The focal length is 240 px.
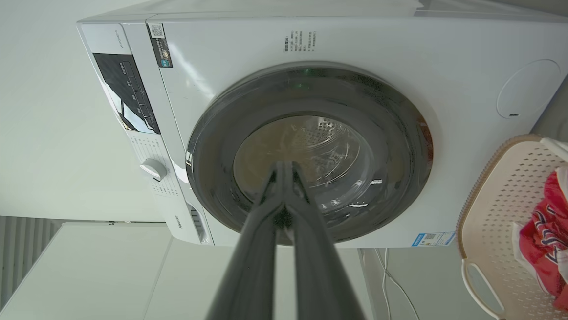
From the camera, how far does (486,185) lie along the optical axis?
0.457 m

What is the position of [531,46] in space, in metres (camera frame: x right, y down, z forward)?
(0.394, -0.180, 0.364)

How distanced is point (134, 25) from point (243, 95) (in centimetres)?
18.8

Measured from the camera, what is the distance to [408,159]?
465 mm

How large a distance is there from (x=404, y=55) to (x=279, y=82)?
7.94 inches

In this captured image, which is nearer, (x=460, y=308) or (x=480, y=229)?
(x=480, y=229)

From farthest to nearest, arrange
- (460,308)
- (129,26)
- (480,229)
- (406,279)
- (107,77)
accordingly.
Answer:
(406,279) → (460,308) → (480,229) → (107,77) → (129,26)

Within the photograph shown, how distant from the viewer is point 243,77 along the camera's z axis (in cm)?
39.2

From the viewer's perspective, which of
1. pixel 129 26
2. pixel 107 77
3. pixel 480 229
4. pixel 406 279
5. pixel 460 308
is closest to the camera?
pixel 129 26

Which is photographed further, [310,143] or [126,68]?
[310,143]

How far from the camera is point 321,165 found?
0.584 metres

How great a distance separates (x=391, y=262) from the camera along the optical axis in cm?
119.8

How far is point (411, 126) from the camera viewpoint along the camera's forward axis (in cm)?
41.3

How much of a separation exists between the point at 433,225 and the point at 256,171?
1.653 feet

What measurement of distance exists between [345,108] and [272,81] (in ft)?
0.440

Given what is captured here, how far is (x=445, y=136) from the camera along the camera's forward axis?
1.542 feet

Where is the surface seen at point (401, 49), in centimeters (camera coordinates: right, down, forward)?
(18.0, -16.9, 36.5)

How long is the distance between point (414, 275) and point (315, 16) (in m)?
1.056

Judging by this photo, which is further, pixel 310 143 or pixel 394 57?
pixel 310 143

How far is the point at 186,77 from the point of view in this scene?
1.287 ft

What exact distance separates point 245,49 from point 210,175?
0.258 meters

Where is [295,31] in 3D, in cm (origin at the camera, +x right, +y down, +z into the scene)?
(1.6, -18.8, 34.8)

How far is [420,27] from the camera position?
0.346 meters
